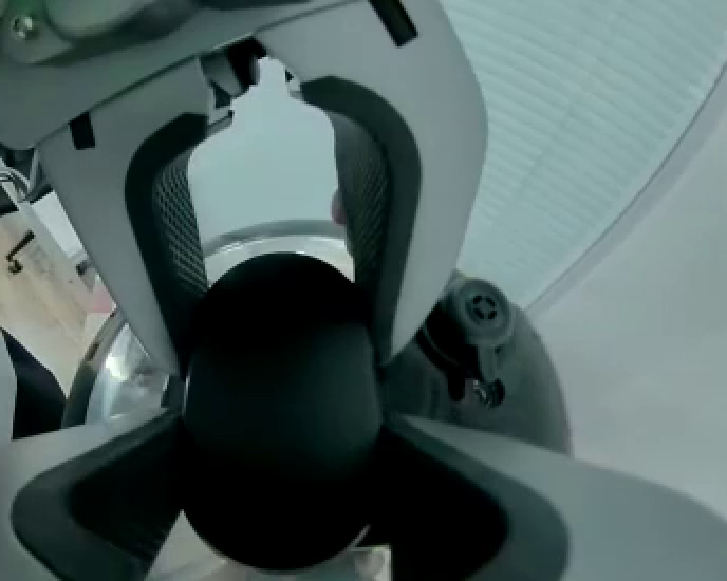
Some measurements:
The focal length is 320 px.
Need depth of the surface at x=377, y=104 from the camera.
Answer:
79 millimeters.
How far is the surface at x=463, y=142 from me, looking through this camera?
Answer:
89 millimeters.
For my depth test, please say which of the surface at x=573, y=201 and the surface at x=370, y=89 is the farther object.
Answer:
The surface at x=573, y=201.
